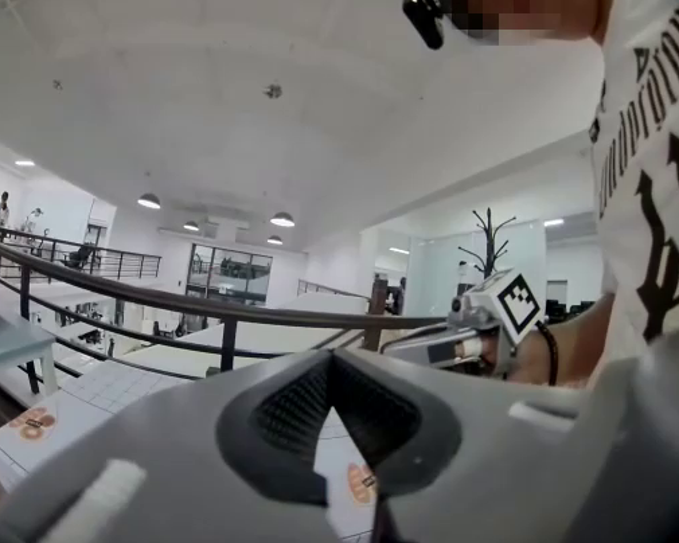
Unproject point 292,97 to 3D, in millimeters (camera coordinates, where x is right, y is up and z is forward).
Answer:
(-627, 2440, 2184)

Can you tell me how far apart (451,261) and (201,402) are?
4.292 meters

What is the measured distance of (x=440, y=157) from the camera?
1.755 metres

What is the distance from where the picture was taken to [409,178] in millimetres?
2216

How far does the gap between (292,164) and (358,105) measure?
196.6 centimetres

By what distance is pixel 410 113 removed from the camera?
215.8 cm

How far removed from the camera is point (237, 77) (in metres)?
1.748

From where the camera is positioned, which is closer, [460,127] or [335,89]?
[460,127]

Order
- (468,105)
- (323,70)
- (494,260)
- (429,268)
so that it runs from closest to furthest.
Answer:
(494,260), (468,105), (323,70), (429,268)

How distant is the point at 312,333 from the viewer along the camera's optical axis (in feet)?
8.278

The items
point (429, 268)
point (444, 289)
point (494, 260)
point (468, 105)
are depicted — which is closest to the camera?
point (494, 260)

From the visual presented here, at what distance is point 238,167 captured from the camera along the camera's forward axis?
382.1cm

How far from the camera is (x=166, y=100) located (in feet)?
6.028

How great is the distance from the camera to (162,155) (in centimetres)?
305.5

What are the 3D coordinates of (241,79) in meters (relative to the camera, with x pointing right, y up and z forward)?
(-1.274, 2.539, 1.804)

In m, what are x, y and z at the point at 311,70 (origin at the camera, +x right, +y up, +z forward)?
(-0.299, 2.431, 1.747)

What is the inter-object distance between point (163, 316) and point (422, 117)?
28.633 feet

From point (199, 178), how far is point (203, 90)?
284.0 centimetres

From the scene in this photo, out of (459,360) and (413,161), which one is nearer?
(459,360)

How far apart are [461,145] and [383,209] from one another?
132.9 cm

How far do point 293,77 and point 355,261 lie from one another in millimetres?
3174

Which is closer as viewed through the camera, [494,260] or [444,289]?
[494,260]

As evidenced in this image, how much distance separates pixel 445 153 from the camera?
1.693 m
